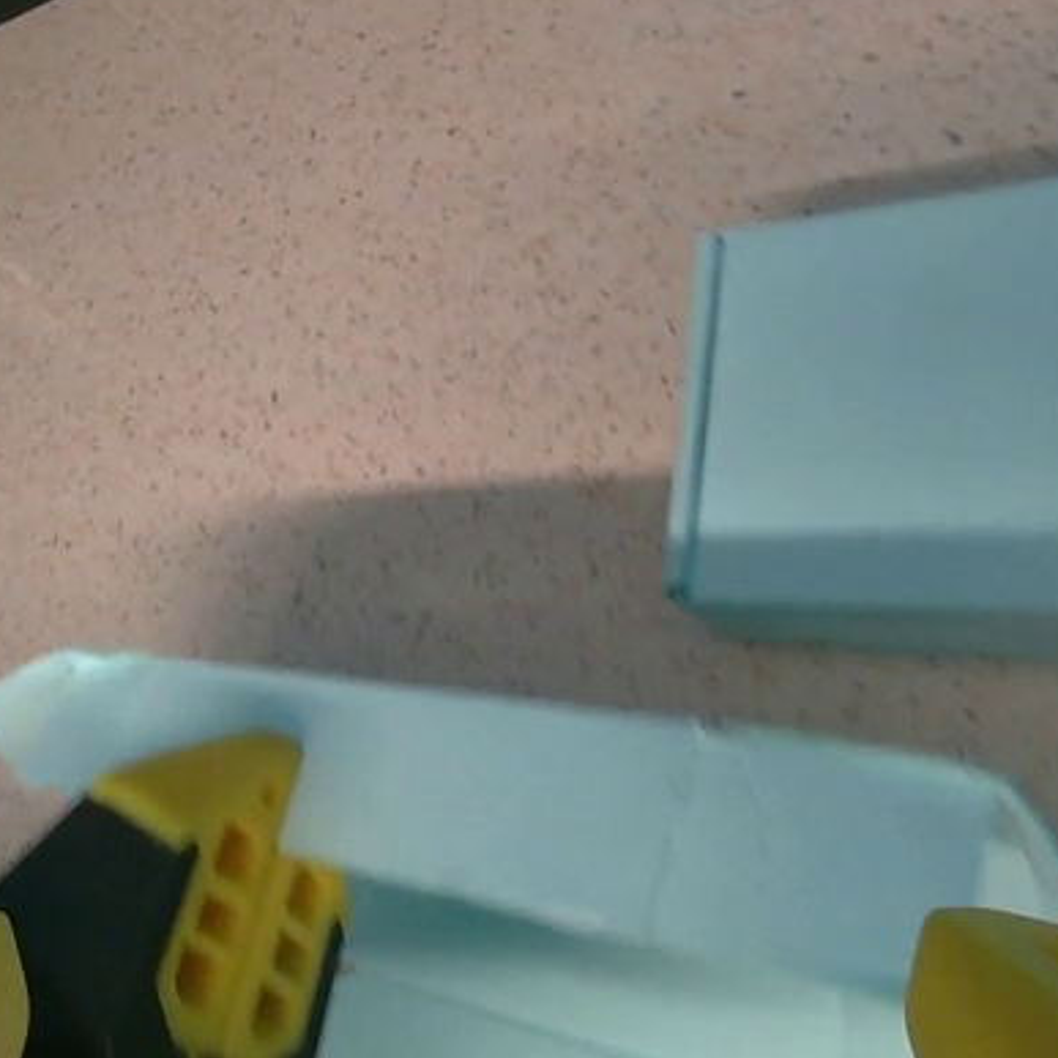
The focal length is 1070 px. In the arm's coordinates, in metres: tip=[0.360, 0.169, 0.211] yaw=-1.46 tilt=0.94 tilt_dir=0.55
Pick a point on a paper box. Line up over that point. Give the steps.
Paper box: pixel (635, 925)
Going straight down, the gripper lands at: (739, 962)
Offset right in the image ≈ -0.016 m
Offset up in the image ≈ 0.006 m
Image right, in the arm's axes = (cos(yaw), sin(yaw)) = (cos(-1.46), sin(-1.46)) = (0.111, -0.994)
Image up, in the arm's axes = (-sin(yaw), cos(yaw)) = (0.994, 0.111)
Move = offset right · image right + offset up · image up = -0.016 · (0.111, -0.994) + 0.006 · (0.994, 0.111) = (0.004, 0.017) m
Target = tip + move = (0.360, 0.169) + (0.004, 0.017) = (0.364, 0.186) m
Distance to move = √(0.004² + 0.017²) = 0.017 m
Lined up before moving (within 0.02 m)? 0.017 < 0.02, so yes
